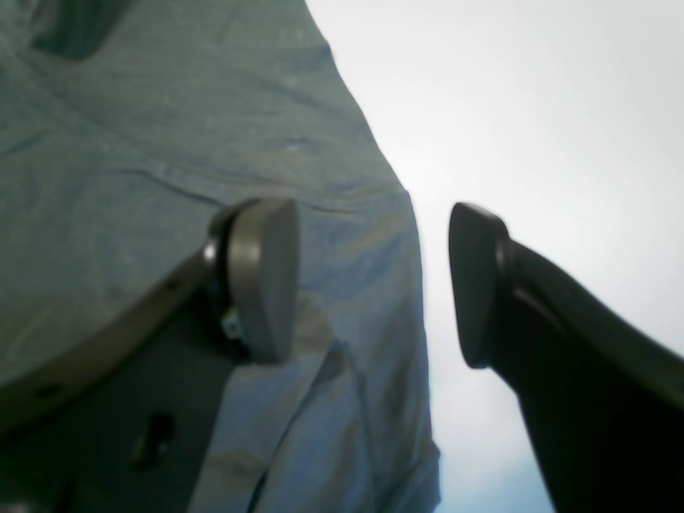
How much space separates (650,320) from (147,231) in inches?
13.78

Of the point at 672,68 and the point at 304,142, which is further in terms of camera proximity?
the point at 672,68

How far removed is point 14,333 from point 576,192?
343mm

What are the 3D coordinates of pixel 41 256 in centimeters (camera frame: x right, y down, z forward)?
(-13.0, 0.0, 17.8)

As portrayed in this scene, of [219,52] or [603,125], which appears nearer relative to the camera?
[219,52]

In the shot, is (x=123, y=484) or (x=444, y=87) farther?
(x=444, y=87)

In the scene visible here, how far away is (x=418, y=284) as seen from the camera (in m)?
0.230

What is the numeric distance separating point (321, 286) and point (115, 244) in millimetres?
99

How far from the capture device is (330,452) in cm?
19.9

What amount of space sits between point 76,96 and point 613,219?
1.164 feet

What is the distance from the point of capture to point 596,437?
0.060 metres

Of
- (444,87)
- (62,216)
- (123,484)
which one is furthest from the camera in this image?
(444,87)

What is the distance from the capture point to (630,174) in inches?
12.04

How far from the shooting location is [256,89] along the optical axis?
21.8 centimetres

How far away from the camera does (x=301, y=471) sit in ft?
0.635

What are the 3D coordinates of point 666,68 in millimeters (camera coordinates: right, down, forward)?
(306, -177, 346)

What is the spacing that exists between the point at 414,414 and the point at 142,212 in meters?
0.176

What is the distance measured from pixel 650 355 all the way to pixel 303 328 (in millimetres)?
164

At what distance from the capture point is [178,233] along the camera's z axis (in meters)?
0.196

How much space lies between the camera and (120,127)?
0.640 feet

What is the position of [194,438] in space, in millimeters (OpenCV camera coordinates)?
(-30, 37, 82)

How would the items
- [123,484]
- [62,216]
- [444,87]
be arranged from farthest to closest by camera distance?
1. [444,87]
2. [62,216]
3. [123,484]

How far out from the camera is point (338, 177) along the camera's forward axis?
0.225 m
